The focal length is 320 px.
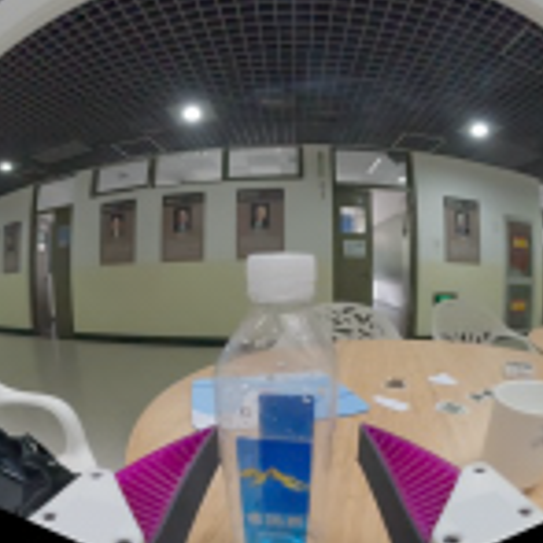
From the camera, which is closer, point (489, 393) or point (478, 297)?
point (489, 393)

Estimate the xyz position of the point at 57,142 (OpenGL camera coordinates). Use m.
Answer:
(-2.505, 1.595, -2.907)

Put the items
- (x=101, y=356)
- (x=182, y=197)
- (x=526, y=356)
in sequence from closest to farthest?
(x=526, y=356)
(x=101, y=356)
(x=182, y=197)

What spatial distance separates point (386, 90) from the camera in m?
2.461

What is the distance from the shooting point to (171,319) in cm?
422.7

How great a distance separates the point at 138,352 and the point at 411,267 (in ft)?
12.376

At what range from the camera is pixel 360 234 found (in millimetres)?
4152

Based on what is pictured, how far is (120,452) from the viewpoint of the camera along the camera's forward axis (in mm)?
1597

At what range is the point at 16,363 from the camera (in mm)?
2938

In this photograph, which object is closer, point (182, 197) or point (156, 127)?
point (156, 127)

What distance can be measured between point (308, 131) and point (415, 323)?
9.329ft

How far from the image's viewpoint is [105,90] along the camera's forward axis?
2.170 metres

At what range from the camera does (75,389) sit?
2.441m

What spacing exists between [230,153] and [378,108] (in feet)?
6.700

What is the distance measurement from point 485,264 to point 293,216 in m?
2.866

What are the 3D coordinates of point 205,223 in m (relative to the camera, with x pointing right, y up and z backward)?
(-0.870, 0.641, -4.159)

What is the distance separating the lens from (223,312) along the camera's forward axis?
4.183 metres

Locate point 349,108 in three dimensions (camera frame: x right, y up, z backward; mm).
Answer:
(751, 1670, -2915)

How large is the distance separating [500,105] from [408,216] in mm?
2107

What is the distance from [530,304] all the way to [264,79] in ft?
16.136

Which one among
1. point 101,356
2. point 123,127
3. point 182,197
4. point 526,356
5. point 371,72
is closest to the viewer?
point 526,356

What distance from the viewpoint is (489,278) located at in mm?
3961
